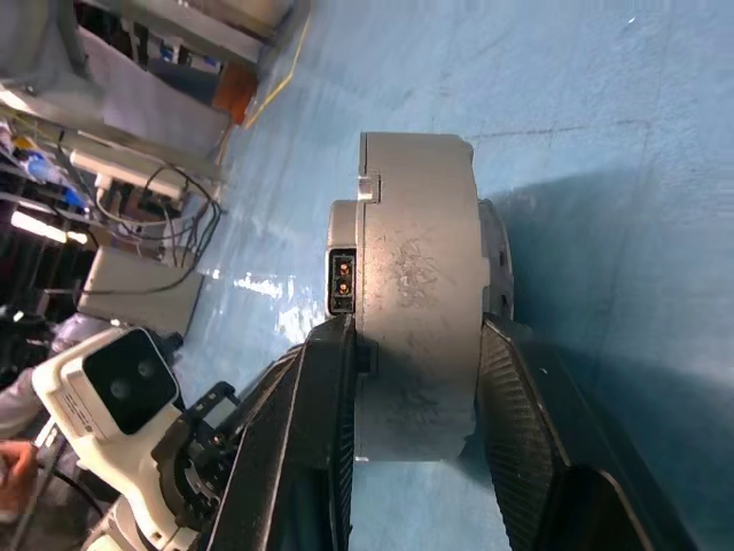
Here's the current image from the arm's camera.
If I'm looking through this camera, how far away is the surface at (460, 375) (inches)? About 3.6 inches from the camera.
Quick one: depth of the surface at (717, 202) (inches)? It's roughly 3.9 inches from the lens.
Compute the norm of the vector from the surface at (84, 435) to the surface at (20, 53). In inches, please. roughly 30.0 inches
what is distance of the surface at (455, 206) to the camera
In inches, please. Maybe 3.8 inches.
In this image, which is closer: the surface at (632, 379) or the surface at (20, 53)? The surface at (632, 379).
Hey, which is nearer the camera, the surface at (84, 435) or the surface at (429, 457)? The surface at (429, 457), it seems.
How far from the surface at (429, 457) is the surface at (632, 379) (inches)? Looks like 2.0 inches.
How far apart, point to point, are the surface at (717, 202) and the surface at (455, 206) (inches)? It's about 2.3 inches.
